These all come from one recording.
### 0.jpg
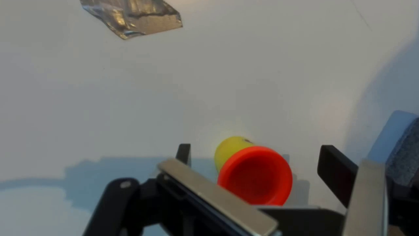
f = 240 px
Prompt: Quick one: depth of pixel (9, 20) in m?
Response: 0.160

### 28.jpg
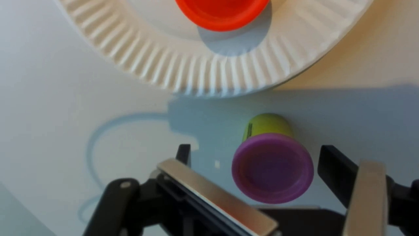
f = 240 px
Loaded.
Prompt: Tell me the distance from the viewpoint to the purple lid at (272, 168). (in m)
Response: 0.157

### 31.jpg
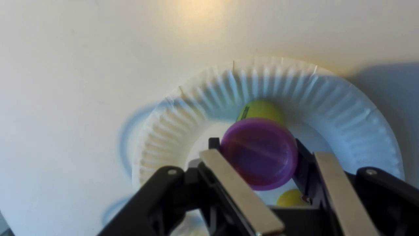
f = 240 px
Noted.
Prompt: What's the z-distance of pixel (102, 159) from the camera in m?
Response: 0.237

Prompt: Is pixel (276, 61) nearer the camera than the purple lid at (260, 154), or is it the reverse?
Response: purple lid at (260, 154)

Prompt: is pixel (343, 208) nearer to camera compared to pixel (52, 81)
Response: Yes.

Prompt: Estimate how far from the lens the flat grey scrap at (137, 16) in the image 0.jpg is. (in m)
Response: 0.171

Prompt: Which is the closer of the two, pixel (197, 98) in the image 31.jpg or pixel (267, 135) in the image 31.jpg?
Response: pixel (267, 135) in the image 31.jpg

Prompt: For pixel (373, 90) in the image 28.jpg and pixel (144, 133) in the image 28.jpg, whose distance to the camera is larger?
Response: pixel (144, 133) in the image 28.jpg

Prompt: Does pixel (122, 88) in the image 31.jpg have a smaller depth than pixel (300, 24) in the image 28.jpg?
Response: No.

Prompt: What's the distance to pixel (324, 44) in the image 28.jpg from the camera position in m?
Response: 0.150

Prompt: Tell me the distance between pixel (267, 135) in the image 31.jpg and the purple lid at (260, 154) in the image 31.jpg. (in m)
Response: 0.013

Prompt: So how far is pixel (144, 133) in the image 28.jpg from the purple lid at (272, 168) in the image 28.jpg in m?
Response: 0.124

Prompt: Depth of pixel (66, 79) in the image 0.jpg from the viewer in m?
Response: 0.174

